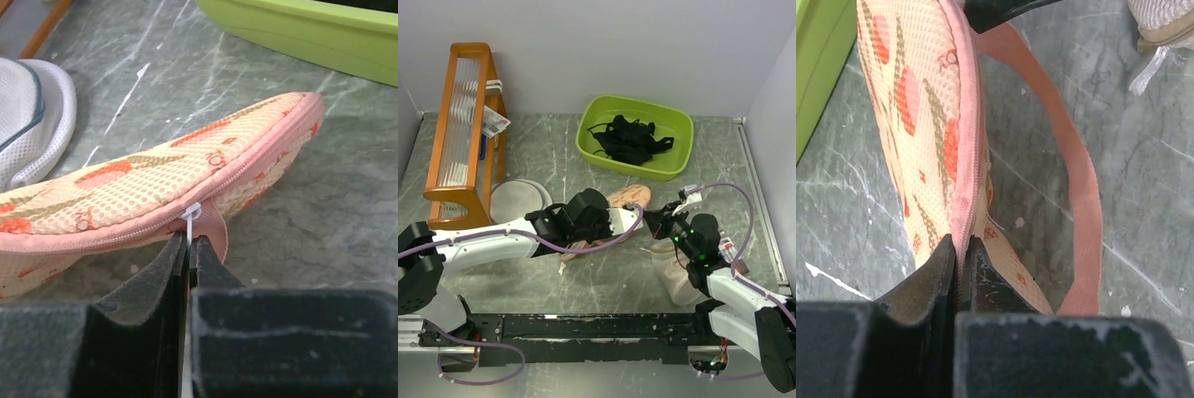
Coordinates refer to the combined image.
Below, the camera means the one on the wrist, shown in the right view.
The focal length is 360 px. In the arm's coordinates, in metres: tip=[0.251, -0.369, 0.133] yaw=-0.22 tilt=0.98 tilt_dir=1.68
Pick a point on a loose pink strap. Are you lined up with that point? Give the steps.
Loose pink strap: pixel (1078, 178)
Going straight down, the gripper lands at: (1046, 229)
Error right in the picture ≈ 0.023 m
Error up in the picture ≈ 0.037 m
Picture right, in the arm's axes = (cos(yaw), sin(yaw)) = (cos(-0.22), sin(-0.22)) = (0.976, -0.218)
Picture up, in the arm's axes = (-sin(yaw), cos(yaw)) = (0.218, 0.976)
Move = error right × picture right + error up × picture up = 0.023 × (0.976, -0.218) + 0.037 × (0.218, 0.976) = (0.031, 0.031) m
Target = tip + move = (0.251, -0.369) + (0.031, 0.031) = (0.282, -0.338) m
Length of the move = √(0.031² + 0.031²) = 0.044 m
Lined up (within 0.02 m)? 0.044 ≥ 0.02, so no
